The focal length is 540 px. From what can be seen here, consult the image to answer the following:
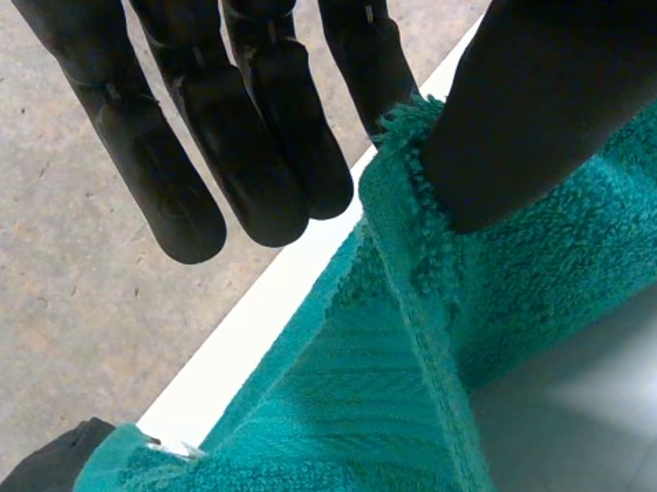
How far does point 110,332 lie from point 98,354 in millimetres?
28

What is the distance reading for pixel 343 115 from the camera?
2.343 feet

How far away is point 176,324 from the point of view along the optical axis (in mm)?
640

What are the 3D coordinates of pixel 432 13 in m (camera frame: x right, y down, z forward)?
(0.148, -0.332, 0.762)

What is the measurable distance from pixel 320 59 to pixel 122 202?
1.009 ft

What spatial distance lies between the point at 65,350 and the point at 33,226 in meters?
0.140

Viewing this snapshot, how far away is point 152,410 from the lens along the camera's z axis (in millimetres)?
611

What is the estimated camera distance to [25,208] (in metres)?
0.579

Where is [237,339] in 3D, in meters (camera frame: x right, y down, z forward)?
(-0.094, 0.097, 0.559)

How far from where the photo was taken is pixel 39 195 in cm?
58.3

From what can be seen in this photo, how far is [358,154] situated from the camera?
2.382 feet

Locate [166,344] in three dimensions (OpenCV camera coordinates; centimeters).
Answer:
(-19.1, 11.7, 63.7)

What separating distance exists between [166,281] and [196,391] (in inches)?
6.12

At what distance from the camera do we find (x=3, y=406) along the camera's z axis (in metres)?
0.576

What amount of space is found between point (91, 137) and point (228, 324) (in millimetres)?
261

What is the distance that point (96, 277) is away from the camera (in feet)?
1.992

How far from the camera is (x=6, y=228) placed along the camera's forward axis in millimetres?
573

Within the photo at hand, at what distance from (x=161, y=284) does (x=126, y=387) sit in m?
0.124
